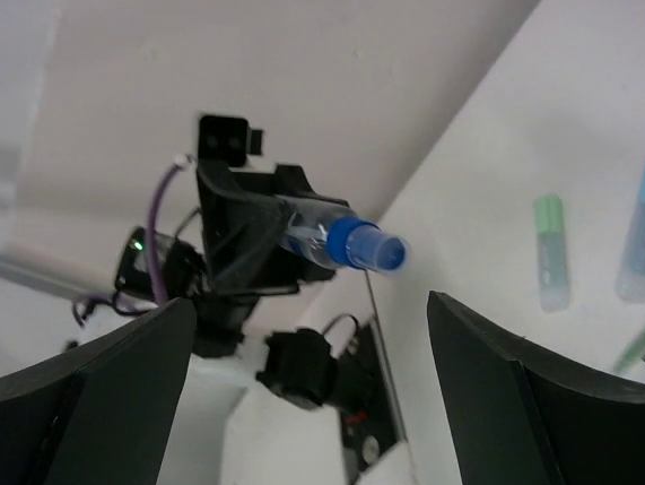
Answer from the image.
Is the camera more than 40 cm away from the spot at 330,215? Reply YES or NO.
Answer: NO
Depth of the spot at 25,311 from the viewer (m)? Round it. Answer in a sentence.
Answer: In camera coordinates, the spot at 25,311 has a depth of 0.90 m.
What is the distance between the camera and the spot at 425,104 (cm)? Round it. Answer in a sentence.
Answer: In this image, the depth of the spot at 425,104 is roughly 70 cm.
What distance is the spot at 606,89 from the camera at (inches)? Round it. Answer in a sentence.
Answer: The distance from the camera to the spot at 606,89 is 17 in.
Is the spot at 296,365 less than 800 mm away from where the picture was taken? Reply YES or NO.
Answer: YES
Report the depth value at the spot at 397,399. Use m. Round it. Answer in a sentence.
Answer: Looking through the camera, the spot at 397,399 is about 0.54 m away.
